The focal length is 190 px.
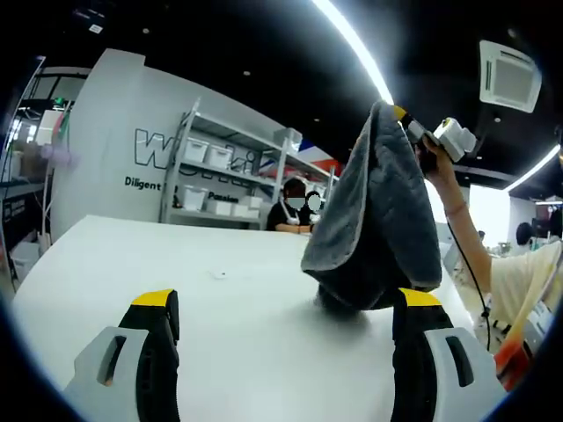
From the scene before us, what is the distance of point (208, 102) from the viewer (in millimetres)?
2387

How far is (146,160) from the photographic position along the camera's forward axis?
187.3cm

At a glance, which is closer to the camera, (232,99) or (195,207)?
(195,207)

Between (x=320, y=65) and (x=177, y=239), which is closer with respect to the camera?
(x=177, y=239)

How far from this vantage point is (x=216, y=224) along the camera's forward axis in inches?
107.74

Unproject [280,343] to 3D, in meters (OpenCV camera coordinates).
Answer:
(-0.006, 0.180, 0.208)

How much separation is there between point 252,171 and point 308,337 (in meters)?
3.165

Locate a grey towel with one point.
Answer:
(374, 220)

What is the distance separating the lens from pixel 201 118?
182.3 centimetres

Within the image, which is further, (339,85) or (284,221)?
(339,85)

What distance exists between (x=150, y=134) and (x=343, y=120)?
10.806ft

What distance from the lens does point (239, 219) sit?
92.63 inches

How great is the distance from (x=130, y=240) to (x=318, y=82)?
283.4cm

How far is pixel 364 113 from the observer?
2.845 metres

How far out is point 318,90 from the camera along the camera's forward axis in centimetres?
242.0

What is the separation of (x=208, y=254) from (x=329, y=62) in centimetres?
252.2

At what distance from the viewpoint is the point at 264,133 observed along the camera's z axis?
329.0 cm

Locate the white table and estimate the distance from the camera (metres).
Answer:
(177, 263), 0.397 metres

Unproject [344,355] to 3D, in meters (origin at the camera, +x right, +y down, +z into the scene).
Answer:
(0.081, 0.196, 0.187)
